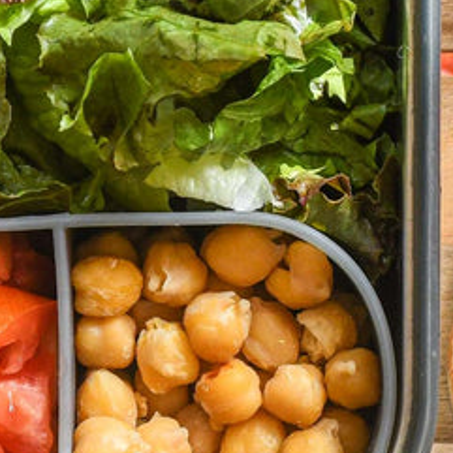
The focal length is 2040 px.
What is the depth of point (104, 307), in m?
0.345
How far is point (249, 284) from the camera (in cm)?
35.0
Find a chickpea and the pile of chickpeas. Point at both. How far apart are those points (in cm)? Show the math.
Chickpea: at (241, 252), depth ≈ 34.6 cm
Pile of chickpeas: at (215, 382), depth ≈ 34.6 cm
Difference in the image plane ≈ 2.3 cm
Depth difference = 34.6 - 34.6 = 0.0 cm
Total distance = sqrt(difference in the image plane^2 + depth difference^2) = sqrt(2.3^2 + 0.0^2) = 2.3 cm
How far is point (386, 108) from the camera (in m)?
0.344
